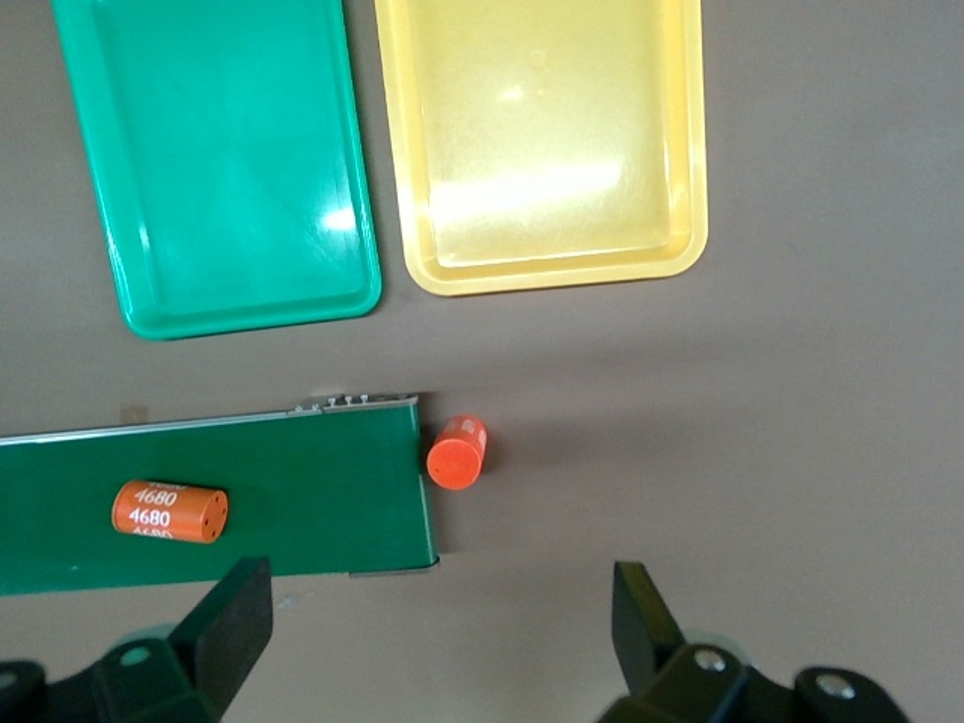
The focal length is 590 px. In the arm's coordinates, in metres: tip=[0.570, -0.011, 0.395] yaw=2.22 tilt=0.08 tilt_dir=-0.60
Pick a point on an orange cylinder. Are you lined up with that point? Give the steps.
Orange cylinder: at (161, 511)
Going straight down, the gripper lands at: (500, 367)
Offset right in the picture ~ -0.292 m
Offset up in the picture ~ -0.110 m
Picture right, in the arm's axes = (cos(yaw), sin(yaw)) = (cos(2.22), sin(2.22)) = (-0.605, 0.797)
Picture up, in the arm's axes = (-sin(yaw), cos(yaw)) = (-0.797, -0.605)
Move = offset right * picture right + offset up * picture up = -0.292 * (-0.605, 0.797) + (-0.110) * (-0.797, -0.605) = (0.264, -0.166) m
New position = tip + move = (0.570, -0.011) + (0.264, -0.166) = (0.834, -0.177) m
Distance to move = sqrt(0.264**2 + (-0.166)**2) = 0.312 m
Lined up (within 0.02 m)? 0.312 >= 0.02, so no
